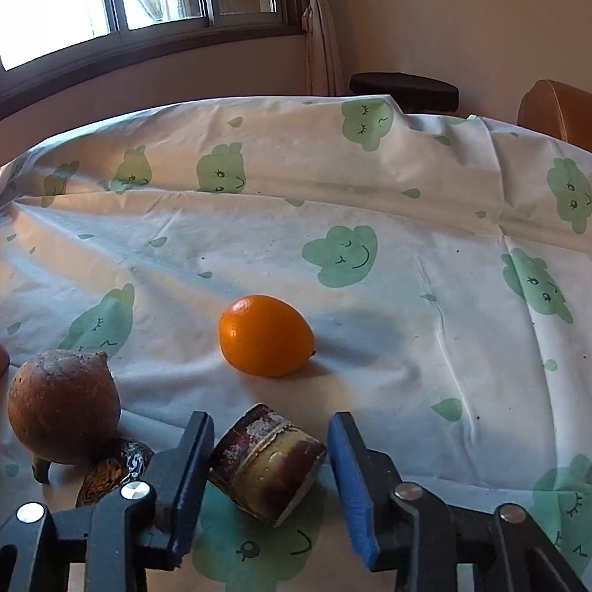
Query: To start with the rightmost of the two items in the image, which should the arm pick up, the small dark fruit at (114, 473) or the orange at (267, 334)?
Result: the orange
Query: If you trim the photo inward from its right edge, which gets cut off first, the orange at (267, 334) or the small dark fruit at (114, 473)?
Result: the orange
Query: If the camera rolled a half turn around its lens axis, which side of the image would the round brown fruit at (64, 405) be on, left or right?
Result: right
